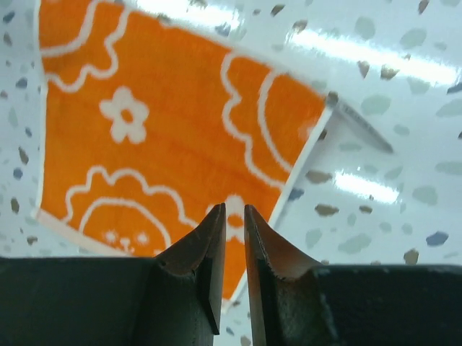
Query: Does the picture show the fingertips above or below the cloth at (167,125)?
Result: Below.
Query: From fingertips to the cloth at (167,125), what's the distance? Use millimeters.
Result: Approximately 127 mm.
